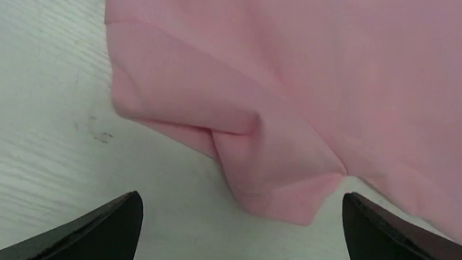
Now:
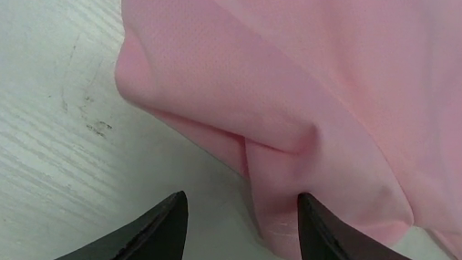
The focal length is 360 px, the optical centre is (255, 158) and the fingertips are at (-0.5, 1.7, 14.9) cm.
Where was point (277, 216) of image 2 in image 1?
[245, 184]
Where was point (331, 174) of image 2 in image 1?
[276, 146]
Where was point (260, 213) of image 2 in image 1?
[231, 183]
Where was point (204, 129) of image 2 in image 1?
[181, 127]
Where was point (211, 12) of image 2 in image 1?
[173, 47]
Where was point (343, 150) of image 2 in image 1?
[280, 129]
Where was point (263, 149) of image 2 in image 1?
[225, 135]
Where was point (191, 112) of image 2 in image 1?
[171, 117]
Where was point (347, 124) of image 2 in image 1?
[281, 111]
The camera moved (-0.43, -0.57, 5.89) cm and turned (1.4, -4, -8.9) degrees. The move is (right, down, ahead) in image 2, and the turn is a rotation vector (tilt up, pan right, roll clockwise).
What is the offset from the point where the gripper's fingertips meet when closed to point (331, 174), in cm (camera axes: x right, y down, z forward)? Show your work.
In image 1: (276, 146)
Lens distortion: small
With the camera's turn undone = (276, 146) rotated by (-1.4, 4, 8.9) degrees = (302, 160)
Disparity in x = 302 - 331 = -29 px
Pixels from centre = 302 - 255 = 47 px
Depth = (focal length * move right - pixels from centre * move ahead) / disparity = (360 * (-0.43) - 47 * 5.89) / (-29) = (-154.8 - 276.83) / (-29) = -431.63 / (-29) = 14.9 cm
Right of the camera = (x - centre x) * depth / focal length = (331 - 255) * 14.9 / 360 = 3.1 cm
Down from the camera = (y - centre y) * depth / focal length = (174 - 158) * 14.9 / 360 = 0.7 cm
Offset = (right, down, depth) - fingertips = (3.1, 0.7, 14.9) - (-0.5, 1.7, 14.9) = (3.6, -1.0, 0.0) cm
Between the fingers? maybe
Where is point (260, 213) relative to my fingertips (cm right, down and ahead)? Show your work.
In image 1: (231, 183)
Lens distortion: small
With the camera's turn undone = (231, 183) rotated by (-1.4, 4, 8.9) degrees = (252, 190)
Disparity in y = 190 - 213 = -23 px
Pixels from centre = 190 - 158 = 32 px
Depth = (focal length * move down - pixels from centre * move ahead) / disparity = (360 * (-0.57) - 32 * 5.89) / (-23) = (-205.2 - 188.48) / (-23) = -393.68 / (-23) = 17.1 cm
Right of the camera = (x - centre x) * depth / focal length = (260 - 255) * 17.1 / 360 = 0.2 cm
Down from the camera = (y - centre y) * depth / focal length = (213 - 158) * 17.1 / 360 = 2.6 cm
Offset = (right, down, depth) - fingertips = (0.2, 2.6, 17.1) - (-0.5, 1.7, 14.9) = (0.7, 0.9, 2.2) cm
Between the fingers? no
